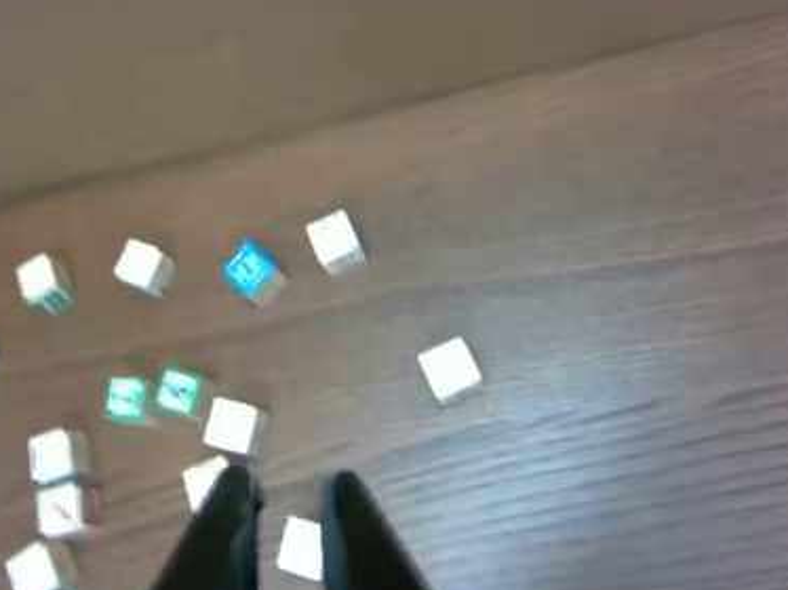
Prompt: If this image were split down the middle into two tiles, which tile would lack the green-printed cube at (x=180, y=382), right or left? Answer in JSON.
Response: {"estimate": "right"}

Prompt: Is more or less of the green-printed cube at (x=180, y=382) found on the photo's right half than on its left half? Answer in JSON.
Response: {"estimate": "less"}

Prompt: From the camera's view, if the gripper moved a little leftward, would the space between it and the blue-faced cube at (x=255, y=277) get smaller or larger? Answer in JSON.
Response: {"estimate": "smaller"}

